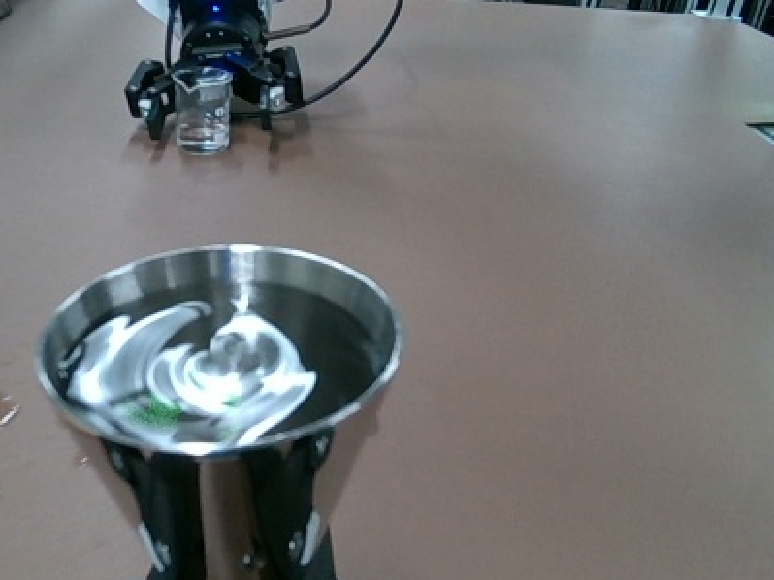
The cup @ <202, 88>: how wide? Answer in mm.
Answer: 44 mm.
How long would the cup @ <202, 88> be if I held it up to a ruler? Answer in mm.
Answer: 69 mm.
